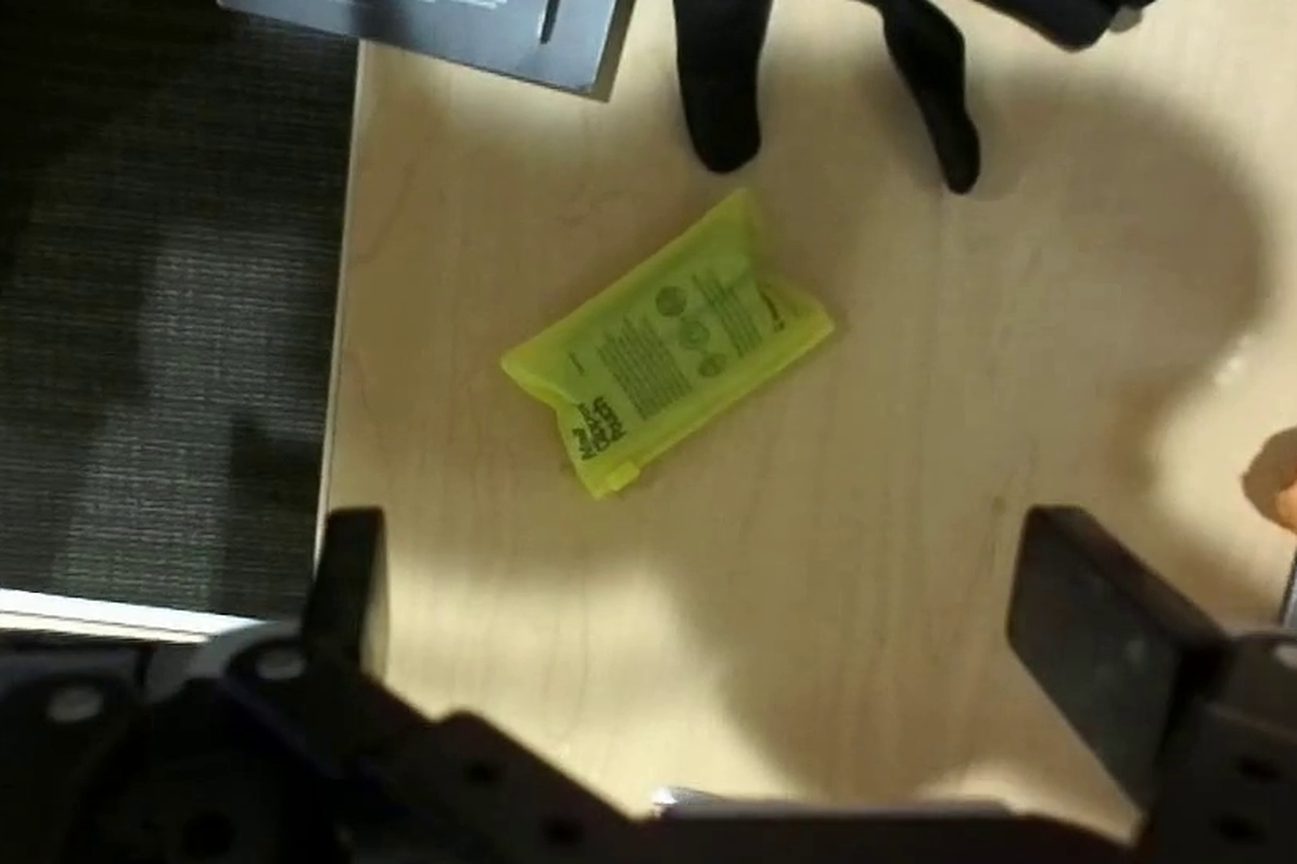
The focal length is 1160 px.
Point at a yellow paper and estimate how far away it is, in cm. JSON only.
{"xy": [698, 324], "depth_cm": 38.9}
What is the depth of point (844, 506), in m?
0.41
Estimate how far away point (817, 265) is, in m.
0.40
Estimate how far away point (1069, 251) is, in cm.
39.6
